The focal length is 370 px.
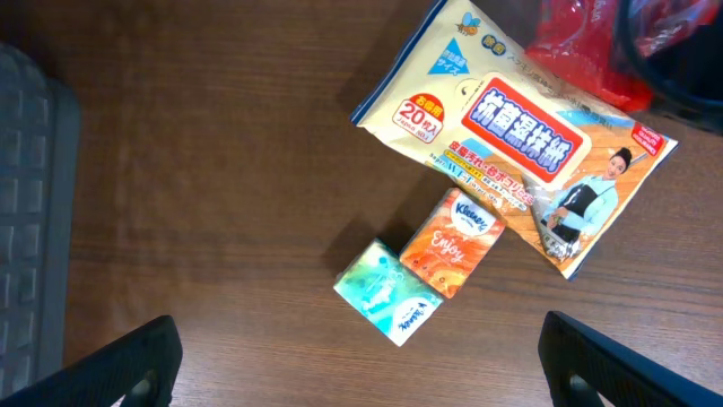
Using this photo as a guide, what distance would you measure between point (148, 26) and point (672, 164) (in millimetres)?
483

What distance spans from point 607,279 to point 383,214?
0.647ft

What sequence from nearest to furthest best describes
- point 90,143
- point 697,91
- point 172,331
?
point 172,331 → point 697,91 → point 90,143

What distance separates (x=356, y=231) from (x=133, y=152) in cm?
22.4

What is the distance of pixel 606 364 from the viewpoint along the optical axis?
0.231ft

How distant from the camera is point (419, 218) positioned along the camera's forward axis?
32.1 centimetres

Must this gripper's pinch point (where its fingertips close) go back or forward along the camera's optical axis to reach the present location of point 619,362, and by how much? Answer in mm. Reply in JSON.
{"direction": "back", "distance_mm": 28}

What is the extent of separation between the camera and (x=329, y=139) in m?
0.33

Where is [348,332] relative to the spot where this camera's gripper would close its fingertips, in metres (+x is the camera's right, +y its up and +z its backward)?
(-0.012, -0.081, -0.231)

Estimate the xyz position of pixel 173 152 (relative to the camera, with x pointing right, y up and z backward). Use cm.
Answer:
(-17.7, 4.9, -34.1)

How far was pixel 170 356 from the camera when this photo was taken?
0.09 metres

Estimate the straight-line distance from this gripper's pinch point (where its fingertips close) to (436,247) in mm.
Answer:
205

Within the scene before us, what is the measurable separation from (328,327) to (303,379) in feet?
0.17

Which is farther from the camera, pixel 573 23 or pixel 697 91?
pixel 573 23

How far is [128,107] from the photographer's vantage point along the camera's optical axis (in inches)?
13.57

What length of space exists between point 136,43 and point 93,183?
0.14 metres

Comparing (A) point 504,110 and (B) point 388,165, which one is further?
(B) point 388,165

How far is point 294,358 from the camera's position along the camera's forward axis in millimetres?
331

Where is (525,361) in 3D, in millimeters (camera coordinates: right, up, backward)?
(141, -135, -313)

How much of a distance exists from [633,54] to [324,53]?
24.1 centimetres

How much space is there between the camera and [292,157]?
331 mm

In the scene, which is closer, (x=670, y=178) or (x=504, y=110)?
(x=504, y=110)

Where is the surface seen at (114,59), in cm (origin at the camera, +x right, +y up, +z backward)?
(-23.6, 13.8, -34.6)

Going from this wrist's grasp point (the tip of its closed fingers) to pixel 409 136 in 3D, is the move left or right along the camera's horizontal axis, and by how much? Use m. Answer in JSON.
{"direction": "right", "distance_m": 0.039}

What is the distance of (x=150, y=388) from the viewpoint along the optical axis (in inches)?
3.27

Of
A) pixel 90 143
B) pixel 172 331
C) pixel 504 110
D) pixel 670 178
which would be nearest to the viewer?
pixel 172 331

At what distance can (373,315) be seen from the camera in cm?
29.6
